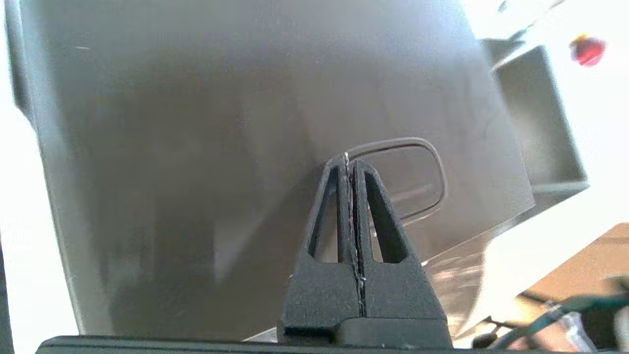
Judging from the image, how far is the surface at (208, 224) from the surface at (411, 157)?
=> 10.4 centimeters
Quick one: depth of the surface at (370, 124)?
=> 16.2 centimeters
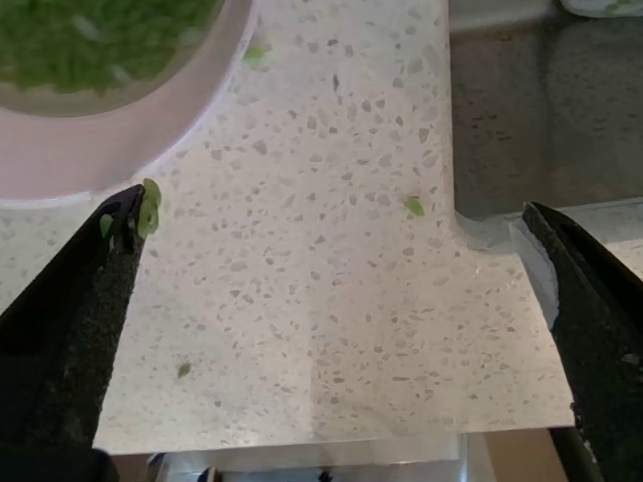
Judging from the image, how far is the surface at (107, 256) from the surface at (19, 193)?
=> 5.8 centimeters
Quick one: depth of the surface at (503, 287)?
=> 19.6 centimeters
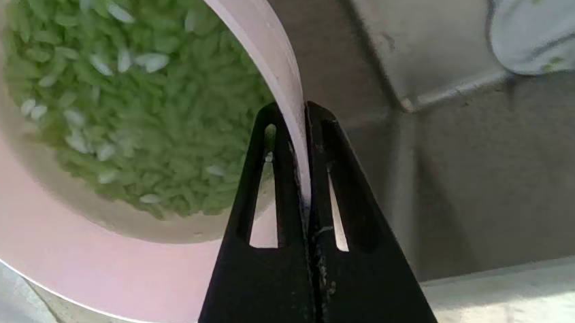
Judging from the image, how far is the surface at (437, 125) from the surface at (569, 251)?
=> 16.1 centimeters
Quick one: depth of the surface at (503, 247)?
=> 26.2 centimeters
